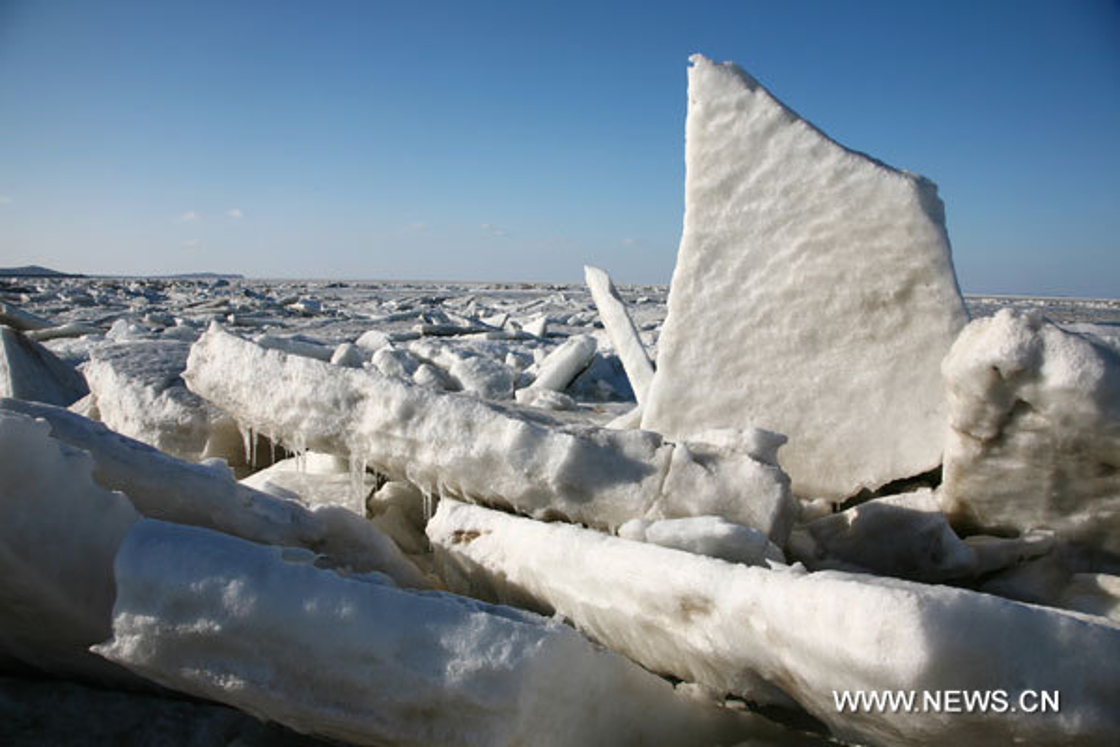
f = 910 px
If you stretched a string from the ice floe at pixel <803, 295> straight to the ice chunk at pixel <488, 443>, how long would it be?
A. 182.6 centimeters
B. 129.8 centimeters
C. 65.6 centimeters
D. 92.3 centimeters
B. 129.8 centimeters
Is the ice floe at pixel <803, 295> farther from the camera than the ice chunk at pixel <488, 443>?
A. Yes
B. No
A. Yes
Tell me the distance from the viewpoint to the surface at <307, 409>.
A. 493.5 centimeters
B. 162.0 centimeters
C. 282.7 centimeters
C. 282.7 centimeters
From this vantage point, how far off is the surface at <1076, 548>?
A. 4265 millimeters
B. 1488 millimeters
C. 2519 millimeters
C. 2519 millimeters
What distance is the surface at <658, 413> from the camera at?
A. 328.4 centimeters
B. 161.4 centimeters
A. 328.4 centimeters
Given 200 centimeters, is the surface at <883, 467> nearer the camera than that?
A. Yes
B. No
B. No
